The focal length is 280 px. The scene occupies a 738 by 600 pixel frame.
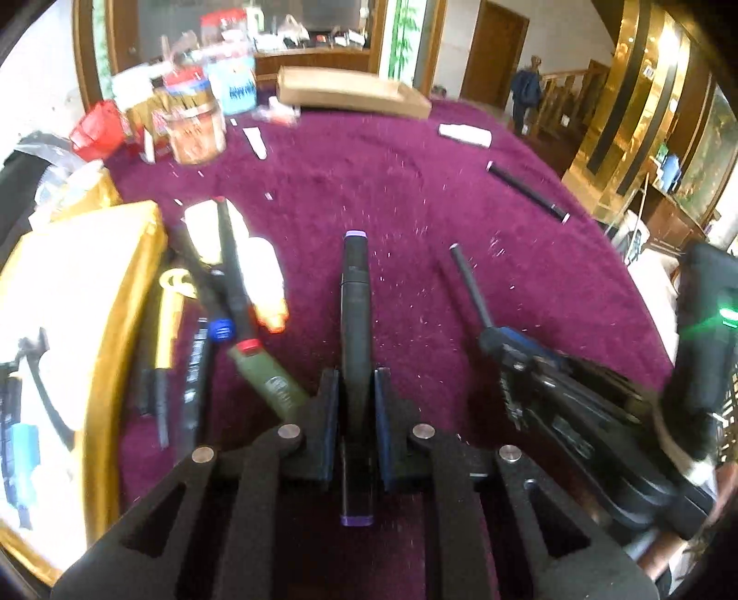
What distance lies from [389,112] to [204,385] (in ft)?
1.81

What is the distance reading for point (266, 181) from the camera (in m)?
0.29

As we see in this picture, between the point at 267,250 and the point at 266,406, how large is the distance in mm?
109

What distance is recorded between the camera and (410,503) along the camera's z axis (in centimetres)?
13.0

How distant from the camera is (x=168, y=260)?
20.3cm

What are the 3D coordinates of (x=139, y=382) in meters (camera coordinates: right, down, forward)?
(-0.143, 0.053, 0.143)

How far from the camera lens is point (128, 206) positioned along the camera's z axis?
0.632 feet

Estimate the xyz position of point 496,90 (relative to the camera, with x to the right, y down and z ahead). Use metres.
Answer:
(2.334, -3.532, 3.289)

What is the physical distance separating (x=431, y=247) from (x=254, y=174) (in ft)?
0.73

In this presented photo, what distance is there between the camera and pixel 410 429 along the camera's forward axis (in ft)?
0.26

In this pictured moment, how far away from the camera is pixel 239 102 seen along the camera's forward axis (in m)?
0.38

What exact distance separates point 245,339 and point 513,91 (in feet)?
11.26

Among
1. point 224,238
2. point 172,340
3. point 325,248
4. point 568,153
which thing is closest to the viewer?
point 172,340

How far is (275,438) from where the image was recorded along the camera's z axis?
2.90 inches

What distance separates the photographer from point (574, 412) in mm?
78

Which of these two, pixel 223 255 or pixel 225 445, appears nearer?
pixel 225 445

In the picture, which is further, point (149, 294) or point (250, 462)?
point (149, 294)

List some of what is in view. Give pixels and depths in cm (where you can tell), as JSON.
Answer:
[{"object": "gold box", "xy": [69, 295]}, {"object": "orange cap", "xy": [272, 317], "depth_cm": 17.6}]
